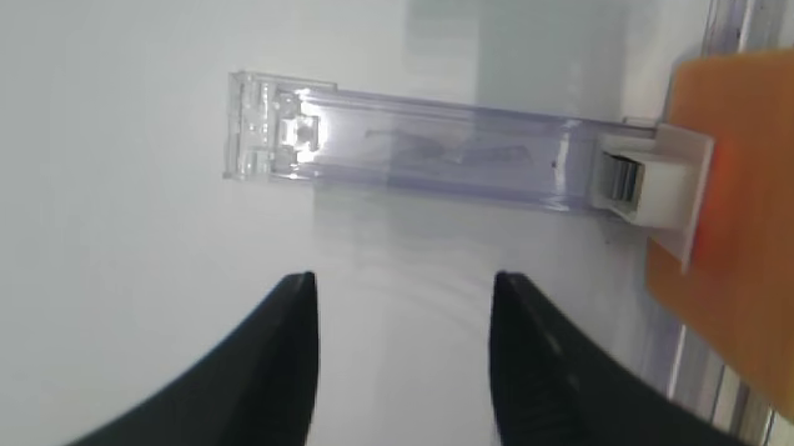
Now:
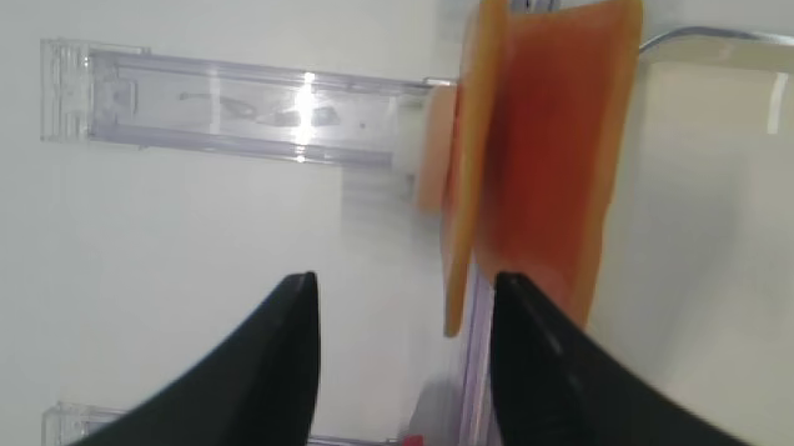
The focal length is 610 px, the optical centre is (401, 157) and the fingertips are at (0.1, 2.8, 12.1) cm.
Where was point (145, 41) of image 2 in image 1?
[330, 77]
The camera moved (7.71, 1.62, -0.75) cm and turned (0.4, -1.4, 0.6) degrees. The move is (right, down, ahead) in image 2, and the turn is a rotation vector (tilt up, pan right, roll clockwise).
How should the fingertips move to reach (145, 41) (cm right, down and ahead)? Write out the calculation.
In image 1: (330, 77)
Lens distortion: small
With the camera's turn undone = (330, 77) rotated by (-0.4, 1.4, -0.6) degrees = (344, 82)
Disparity in x = 344 - 145 = 199 px
Pixels from centre = 344 - 401 = -57 px
Depth = (focal length × move right - pixels from centre × move ahead) / disparity = (610 × 7.71 - (-57) × (-0.75)) / 199 = (4703.1 - 42.75) / 199 = 4660.35 / 199 = 23.4 cm
Right of the camera = (x - centre x) × depth / focal length = (145 - 401) × 23.4 / 610 = -9.8 cm
Down from the camera = (y - centre y) × depth / focal length = (41 - 157) × 23.4 / 610 = -4.4 cm
Offset = (right, down, depth) - fingertips = (-9.8, -4.4, 23.4) - (0.1, 2.8, 12.1) = (-9.9, -7.2, 11.3) cm
If I closed now, would that point be between the fingertips? no
